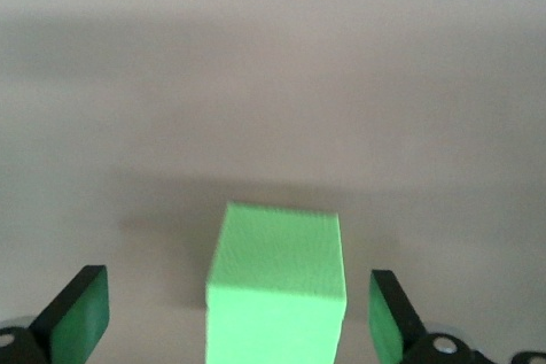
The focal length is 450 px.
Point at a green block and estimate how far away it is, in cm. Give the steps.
Pixel: (275, 295)
Edges: (206, 288), (345, 304)
Size in pixels = √((345 − 206)² + (304 − 288)²) = 140 px
Physical size ≈ 4.9 cm
Distance from the camera = focal length × physical size / size in pixels = 450 × 4.9 / 140 = 15.8 cm
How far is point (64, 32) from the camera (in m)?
0.177
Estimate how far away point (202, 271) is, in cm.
21.3
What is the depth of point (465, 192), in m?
0.187
